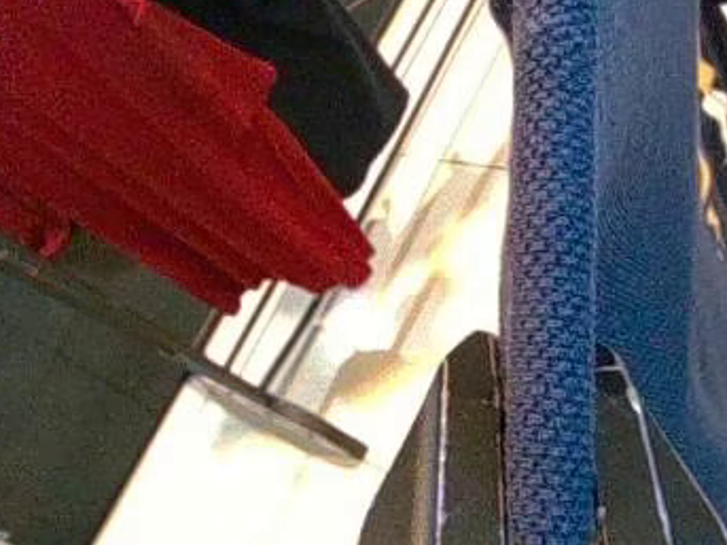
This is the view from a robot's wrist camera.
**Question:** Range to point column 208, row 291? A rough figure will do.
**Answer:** 1280 mm.

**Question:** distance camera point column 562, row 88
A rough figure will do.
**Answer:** 76 mm.

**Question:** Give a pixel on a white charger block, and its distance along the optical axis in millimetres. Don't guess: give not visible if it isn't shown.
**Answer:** not visible

